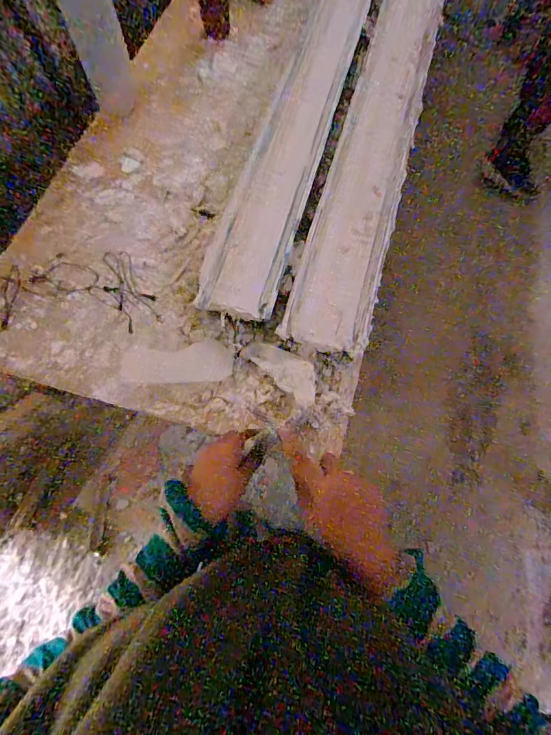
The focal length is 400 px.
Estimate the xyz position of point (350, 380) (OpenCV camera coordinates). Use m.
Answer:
(0.107, 0.018, 0.567)

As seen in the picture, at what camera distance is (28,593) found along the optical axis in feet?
3.863

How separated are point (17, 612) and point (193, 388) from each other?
1.093 meters

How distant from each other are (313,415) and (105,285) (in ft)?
1.244

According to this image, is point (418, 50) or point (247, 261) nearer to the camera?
point (247, 261)

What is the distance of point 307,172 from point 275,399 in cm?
37.4

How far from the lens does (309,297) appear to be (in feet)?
1.888

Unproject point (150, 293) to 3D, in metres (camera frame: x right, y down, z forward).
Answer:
(-0.192, -0.113, 0.625)

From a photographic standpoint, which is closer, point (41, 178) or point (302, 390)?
point (302, 390)

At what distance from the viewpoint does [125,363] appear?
1.875ft

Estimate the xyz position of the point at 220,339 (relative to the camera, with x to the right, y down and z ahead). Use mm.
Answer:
(-78, -39, 575)

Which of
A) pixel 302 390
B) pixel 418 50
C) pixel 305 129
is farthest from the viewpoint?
pixel 418 50

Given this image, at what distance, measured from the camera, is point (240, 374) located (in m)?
0.571

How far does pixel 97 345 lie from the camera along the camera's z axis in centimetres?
58.9

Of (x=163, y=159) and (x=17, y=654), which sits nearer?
(x=163, y=159)

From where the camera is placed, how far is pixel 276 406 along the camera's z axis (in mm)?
559

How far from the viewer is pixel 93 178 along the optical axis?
70.4 cm

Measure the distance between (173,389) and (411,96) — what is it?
68.1cm

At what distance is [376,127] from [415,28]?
0.922ft

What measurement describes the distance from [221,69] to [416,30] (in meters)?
0.393

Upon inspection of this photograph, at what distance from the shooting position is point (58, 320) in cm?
60.6

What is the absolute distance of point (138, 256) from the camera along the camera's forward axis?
2.137 ft

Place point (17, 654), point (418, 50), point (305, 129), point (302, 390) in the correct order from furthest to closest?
point (17, 654) > point (418, 50) > point (305, 129) > point (302, 390)
